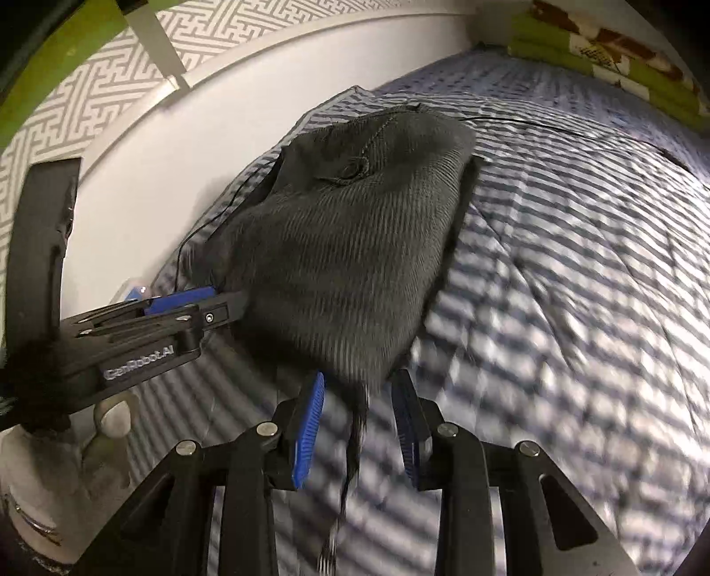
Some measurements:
Now determine: the dark drawstring @ (353, 452) or the spot at (259, 140), which is farther from the camera? Reply in plain English. Checking the dark drawstring @ (353, 452) against the spot at (259, 140), the farther from the camera turns out to be the spot at (259, 140).
dist the spot at (236, 396) to the dark drawstring @ (353, 452) in centimeters? No need to be exact. Reply in plain English. Measured in 3D, the distance from the spot at (236, 396) to the dark drawstring @ (353, 452) is 10 cm.
Can you tell how far the pants @ (346, 248) is from the camera in centimeters? No need to be exact. Reply in plain English. The pants @ (346, 248) lies at roughly 15 cm from the camera.
Please report the distance between the lens and the spot at (538, 244). (in centimeters) No need to be exact. Reply in plain English. From the viewpoint of this photo, the spot at (538, 244) is 17 cm away.
Is it the spot at (420, 101) or the spot at (551, 228) that's closer to the camera? Reply in plain English. Comparing the spot at (420, 101) and the spot at (551, 228), the smaller distance from the camera belongs to the spot at (551, 228).
At what distance from the camera does the spot at (351, 234) appear in centimeters? No need to be exact. Reply in plain English. From where the picture was taken, the spot at (351, 234) is about 15 cm away.
